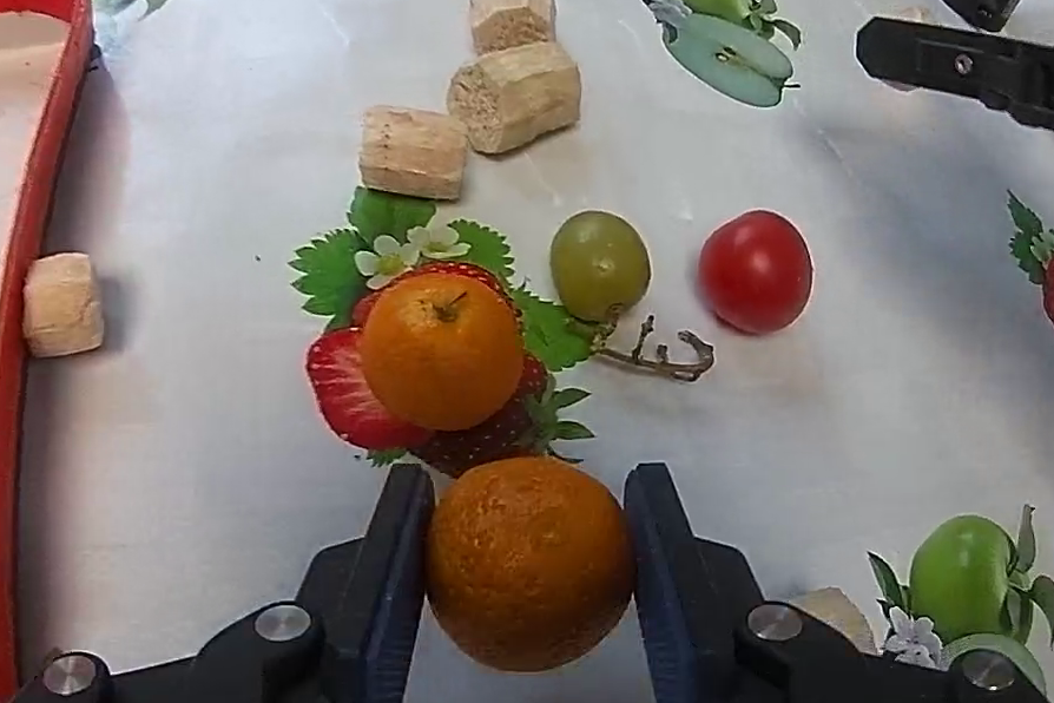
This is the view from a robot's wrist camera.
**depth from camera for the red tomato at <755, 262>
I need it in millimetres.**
183

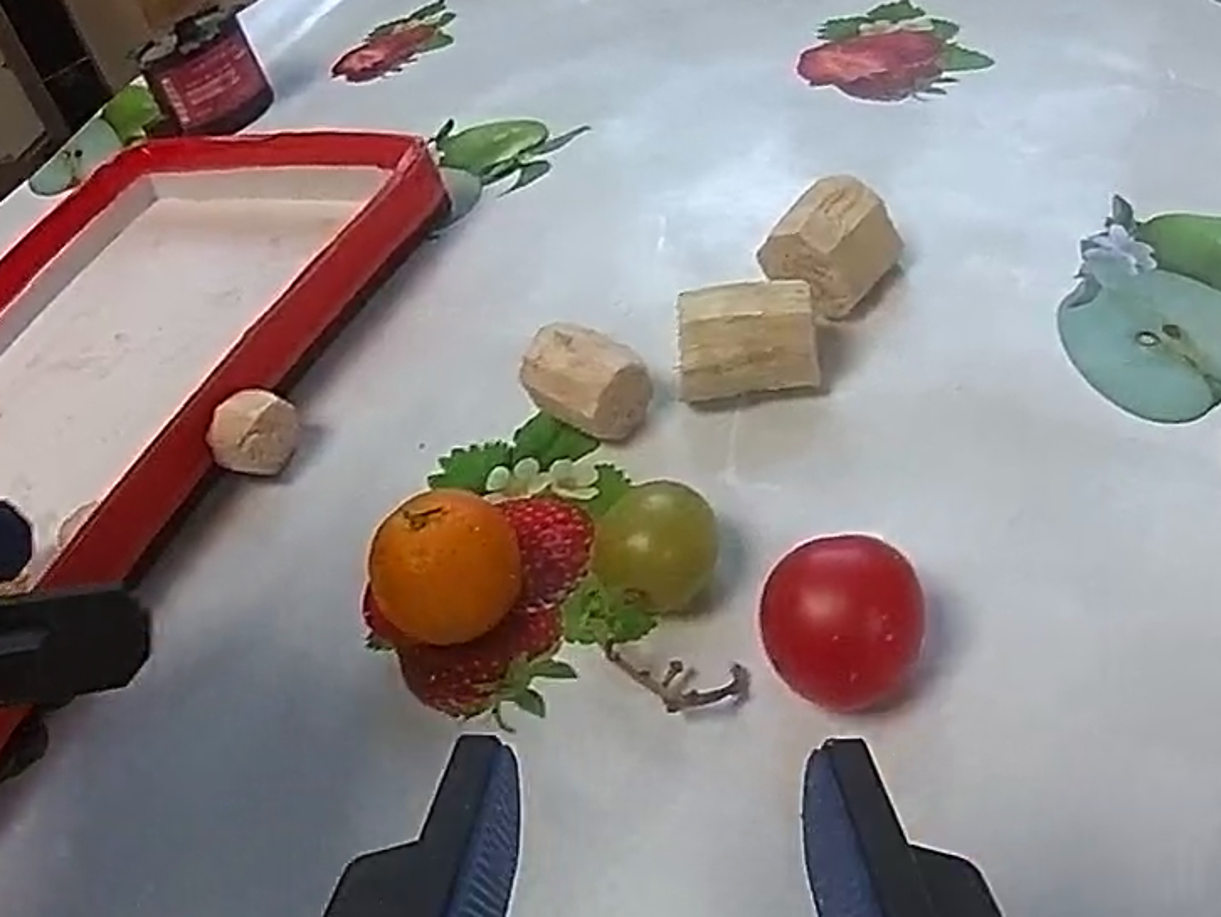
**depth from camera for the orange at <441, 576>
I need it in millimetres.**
216

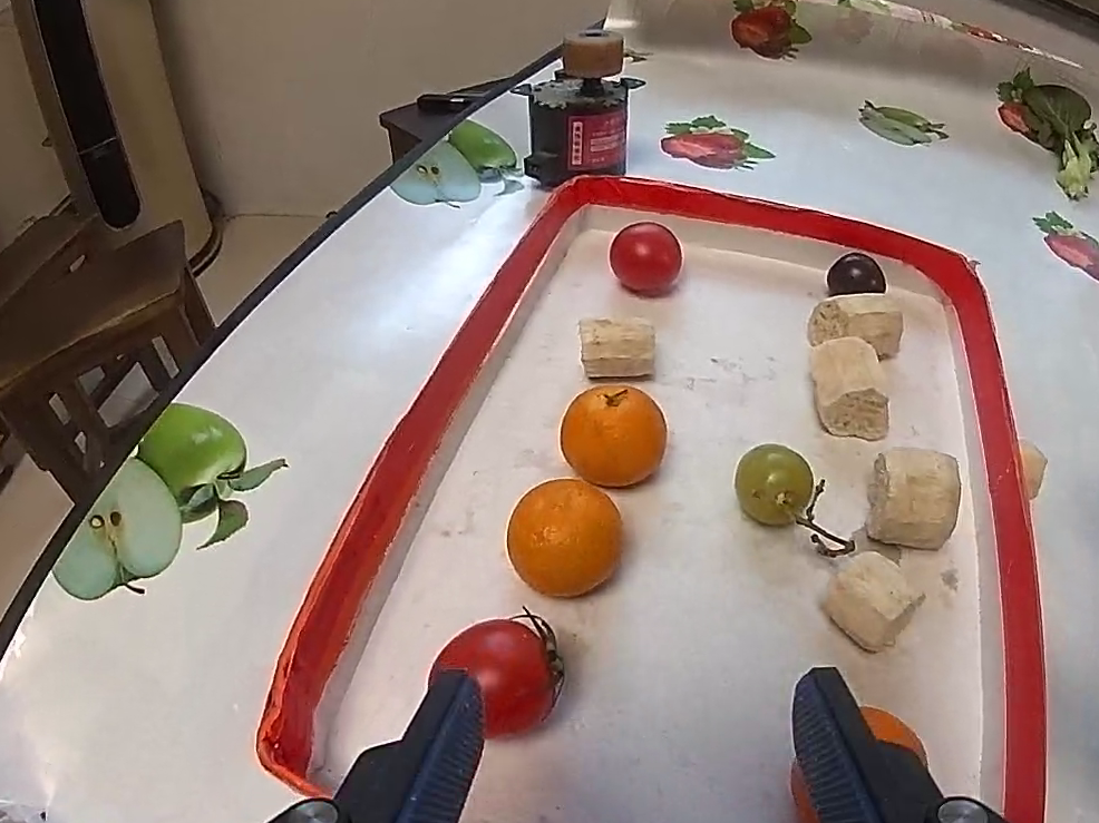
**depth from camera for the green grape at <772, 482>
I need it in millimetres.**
215

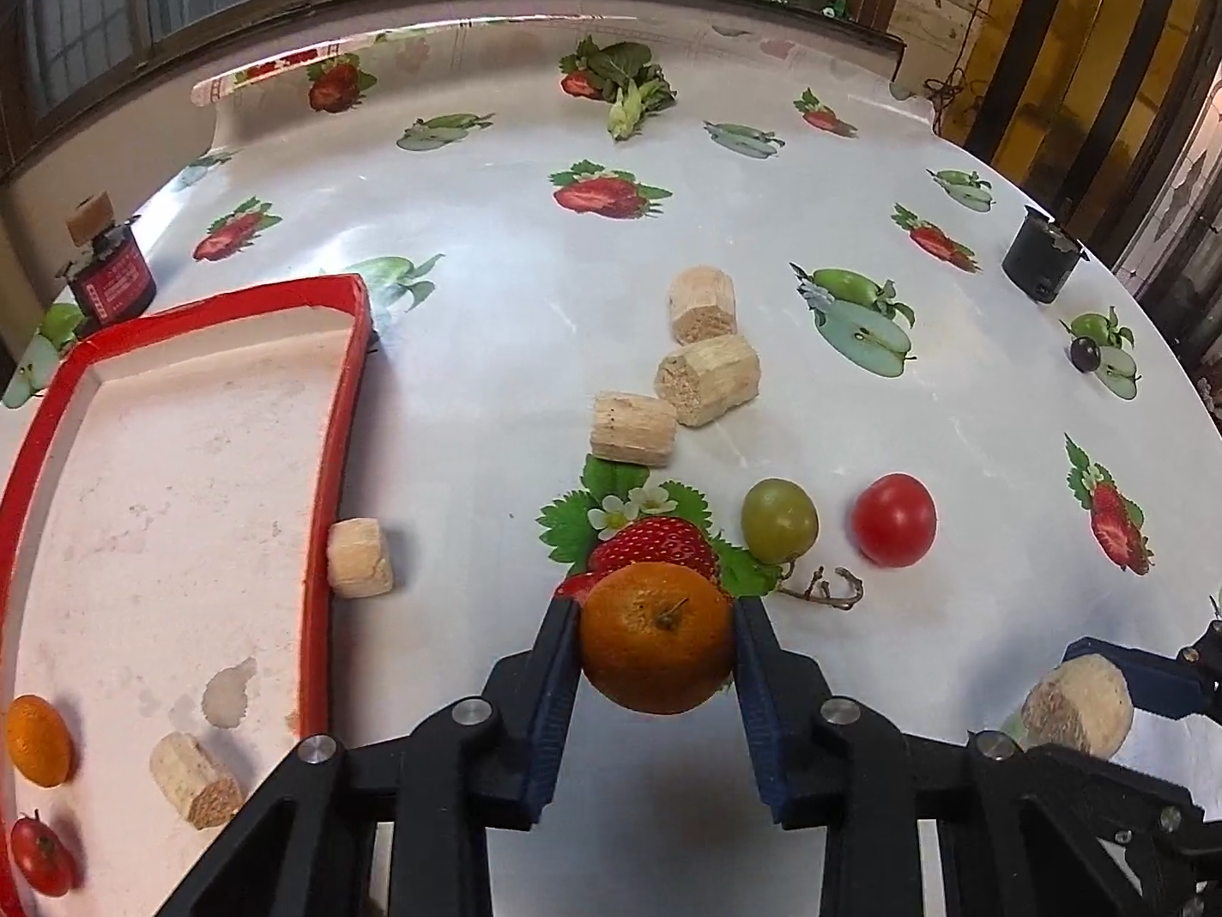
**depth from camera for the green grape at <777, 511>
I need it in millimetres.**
164

